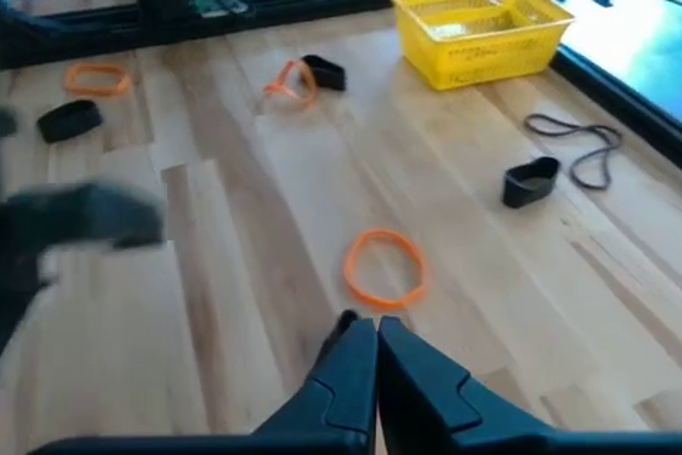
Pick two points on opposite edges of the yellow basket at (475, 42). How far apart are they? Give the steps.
True size ≈ 15.0 cm
Edge pixels: (402, 45), (558, 45)
Apparent size = 558 − 402 = 156 px
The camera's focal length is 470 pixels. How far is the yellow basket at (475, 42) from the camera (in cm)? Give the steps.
Distance from the camera = focal length × true size / apparent size = 470 × 15.0 / 156 = 45.2 cm
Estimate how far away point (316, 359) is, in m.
0.271
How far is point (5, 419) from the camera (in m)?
0.248
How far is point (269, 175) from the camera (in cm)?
37.6
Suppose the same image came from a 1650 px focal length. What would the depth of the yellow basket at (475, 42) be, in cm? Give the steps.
Distance from the camera = focal length × true size / apparent size = 1650 × 15.0 / 156 = 158.7 cm
